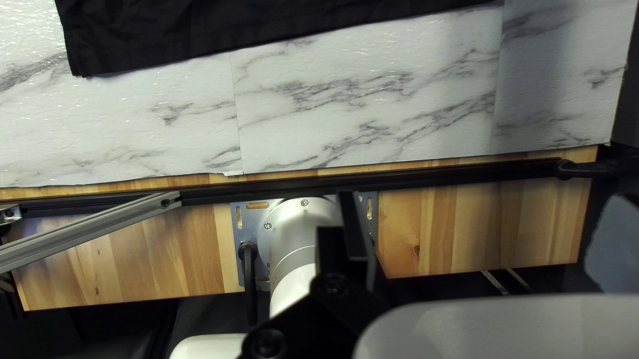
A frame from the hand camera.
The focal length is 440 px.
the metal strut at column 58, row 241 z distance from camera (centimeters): 41
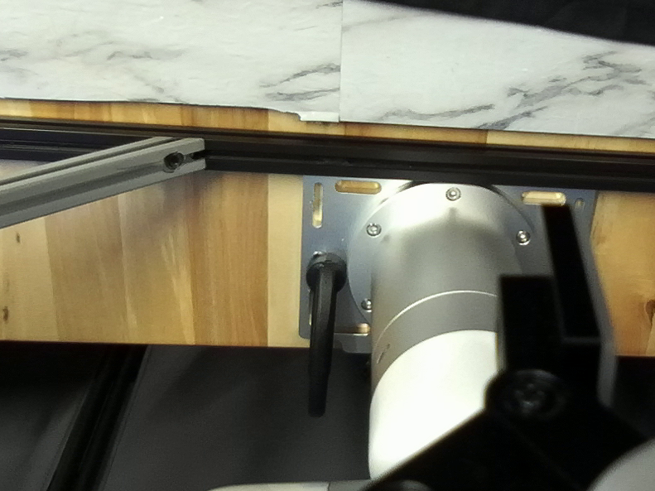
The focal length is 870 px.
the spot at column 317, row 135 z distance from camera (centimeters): 53
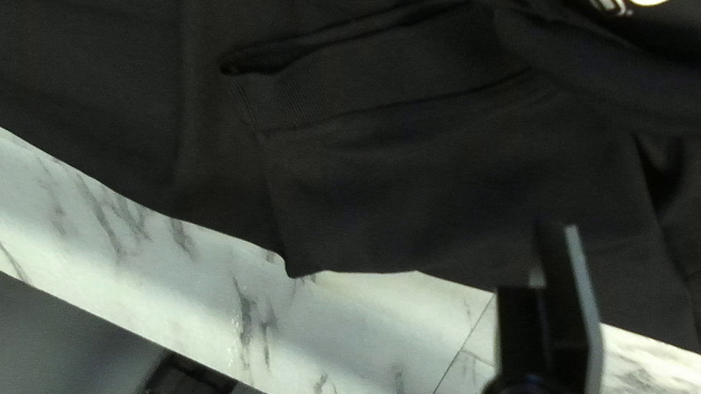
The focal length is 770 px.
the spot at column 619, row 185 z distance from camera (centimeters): 28
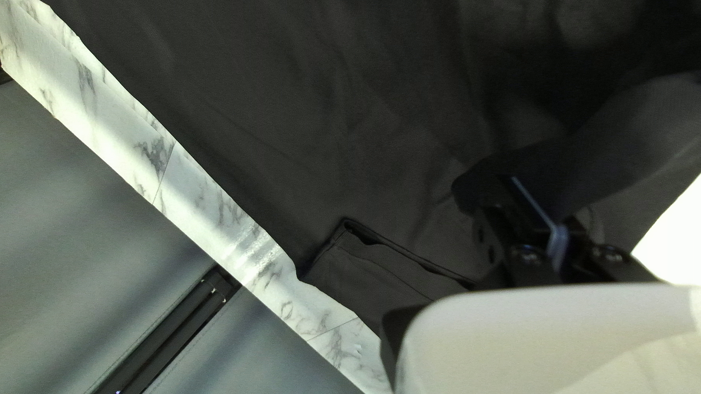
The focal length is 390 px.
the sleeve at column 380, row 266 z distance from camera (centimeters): 41
